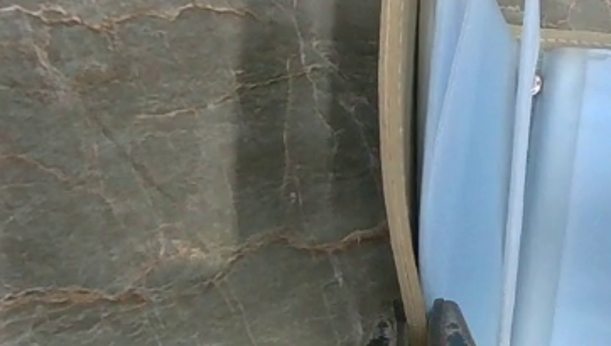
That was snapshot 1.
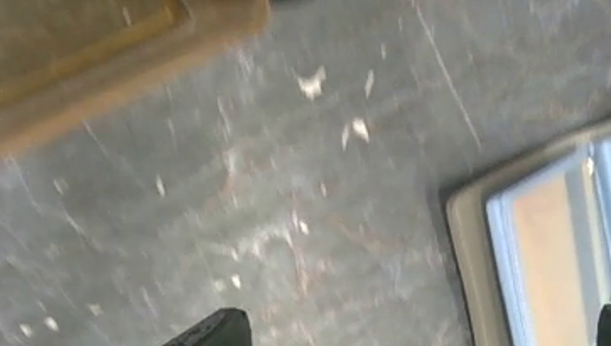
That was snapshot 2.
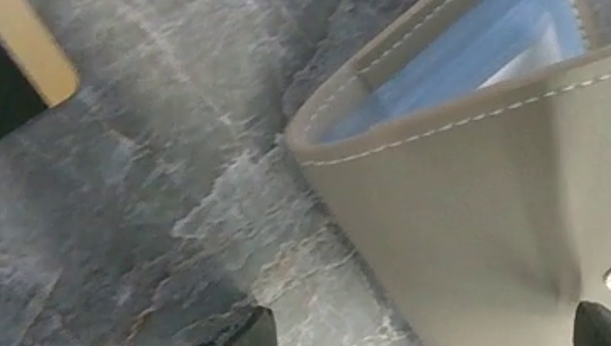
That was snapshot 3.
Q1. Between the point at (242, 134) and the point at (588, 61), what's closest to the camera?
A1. point at (588, 61)

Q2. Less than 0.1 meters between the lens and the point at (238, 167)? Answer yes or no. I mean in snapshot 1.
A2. no

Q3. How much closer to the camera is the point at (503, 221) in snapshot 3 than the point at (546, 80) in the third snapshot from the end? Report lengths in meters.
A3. 0.031

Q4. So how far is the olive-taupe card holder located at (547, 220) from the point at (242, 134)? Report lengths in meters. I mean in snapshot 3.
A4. 0.060

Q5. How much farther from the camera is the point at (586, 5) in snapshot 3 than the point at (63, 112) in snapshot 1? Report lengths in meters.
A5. 0.027

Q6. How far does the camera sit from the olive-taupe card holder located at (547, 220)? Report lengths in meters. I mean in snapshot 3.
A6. 0.131

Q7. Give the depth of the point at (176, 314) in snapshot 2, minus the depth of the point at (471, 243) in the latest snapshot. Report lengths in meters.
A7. 0.123

